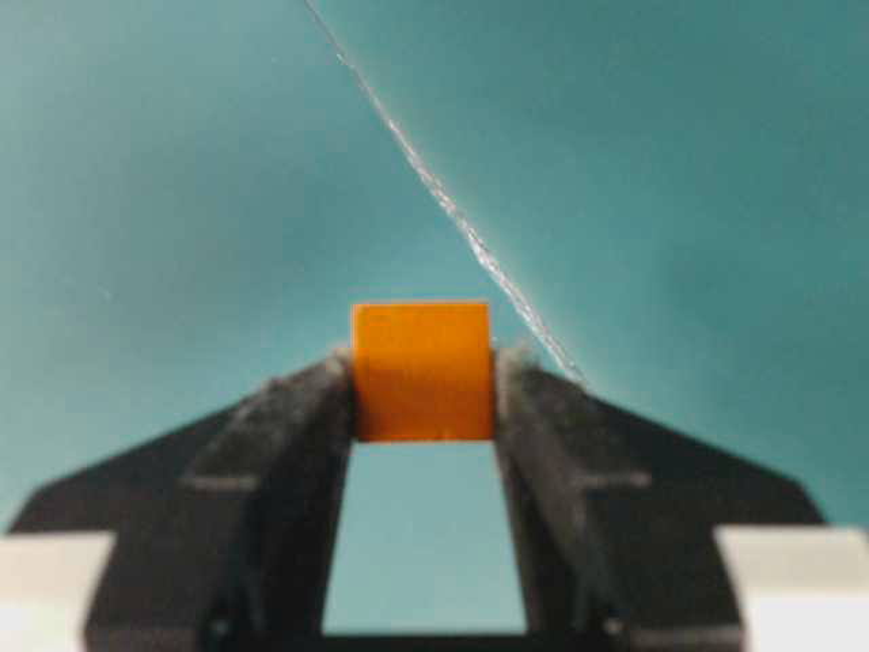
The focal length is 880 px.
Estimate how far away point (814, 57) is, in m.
0.305
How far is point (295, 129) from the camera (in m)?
0.334
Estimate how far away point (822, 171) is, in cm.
29.8
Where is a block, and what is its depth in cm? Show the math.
Location: (421, 353)
Opposite edges: (421, 303), (424, 440)
Span in the image = √((424 - 421)² + (440 - 303)²) = 137 px
Real span ≈ 2.4 cm
Depth = focal length × real span / span in the image = 880 × 2.4 / 137 = 15.4 cm
